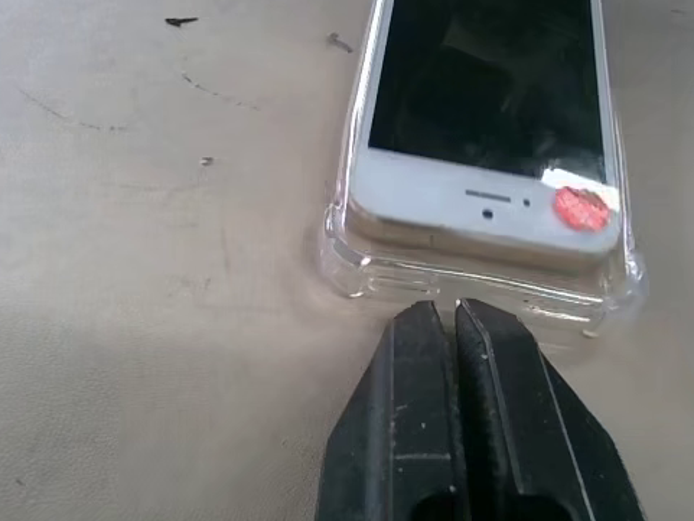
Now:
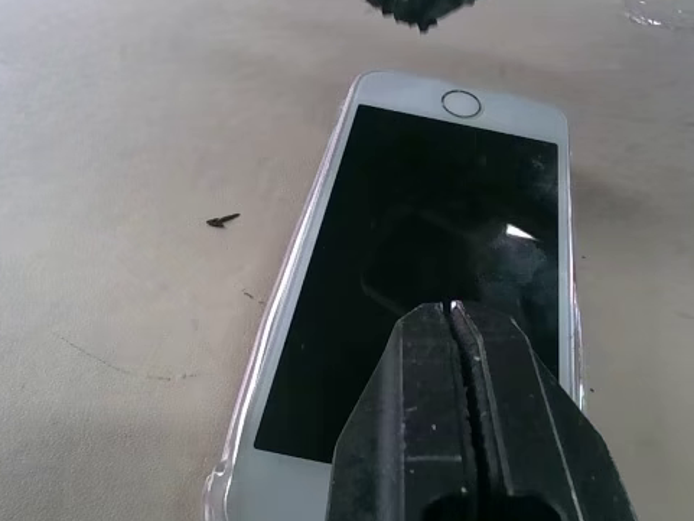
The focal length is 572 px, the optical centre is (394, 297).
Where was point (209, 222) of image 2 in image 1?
[168, 20]
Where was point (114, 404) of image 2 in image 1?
[45, 139]
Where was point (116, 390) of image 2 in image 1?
[49, 130]
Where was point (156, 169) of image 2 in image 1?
out of view
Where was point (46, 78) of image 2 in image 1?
out of view
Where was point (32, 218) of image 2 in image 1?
out of view
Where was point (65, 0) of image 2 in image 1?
out of view
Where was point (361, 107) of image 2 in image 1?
out of view
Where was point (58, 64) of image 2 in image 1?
out of view
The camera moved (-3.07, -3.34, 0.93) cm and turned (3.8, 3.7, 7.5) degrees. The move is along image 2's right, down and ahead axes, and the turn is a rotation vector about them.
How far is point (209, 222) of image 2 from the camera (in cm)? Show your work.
Same point in image 1: (168, 20)
Lens distortion: small
With the camera's turn undone = (168, 20) rotated by (-3.8, -3.7, -7.5) degrees = (99, 92)
Parallax in y = 92 - 222 = -130 px
Pixels from centre = 92 - 297 = -205 px
Depth = (focal length * move down - pixels from centre * move ahead) / parallax = (572 * (-3.34) - (-205) * 0.93) / (-130) = (-1910.48 - (-190.65)) / (-130) = -1719.83 / (-130) = 13.2 cm
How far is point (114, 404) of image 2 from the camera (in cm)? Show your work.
Same point in image 1: (45, 139)
Lens distortion: small
With the camera's turn undone = (45, 139) rotated by (-3.8, -3.7, -7.5) degrees = (-19, 223)
Parallax in y = 223 - 404 = -181 px
Pixels from centre = 223 - 297 = -74 px
Depth = (focal length * move down - pixels from centre * move ahead) / parallax = (572 * (-3.34) - (-74) * 0.93) / (-181) = (-1910.48 - (-68.82)) / (-181) = -1841.66 / (-181) = 10.2 cm
